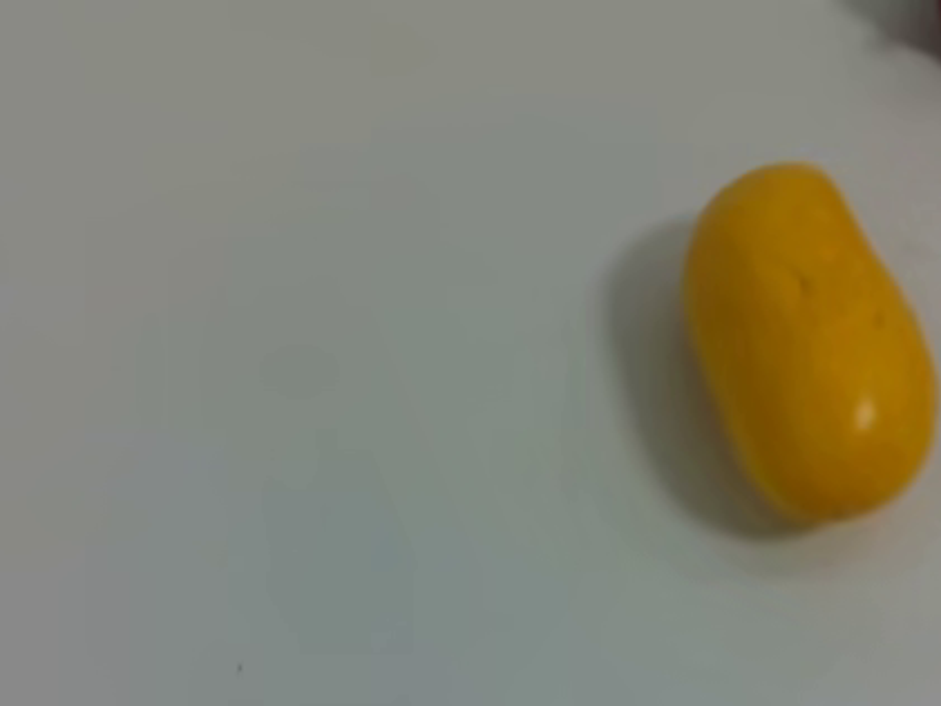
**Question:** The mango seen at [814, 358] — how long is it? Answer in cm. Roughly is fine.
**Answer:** Approx. 10 centimetres.

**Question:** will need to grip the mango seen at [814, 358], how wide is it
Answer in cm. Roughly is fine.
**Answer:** Approx. 6 centimetres.

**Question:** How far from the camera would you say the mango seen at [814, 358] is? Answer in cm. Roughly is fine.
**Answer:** Approx. 36 centimetres.

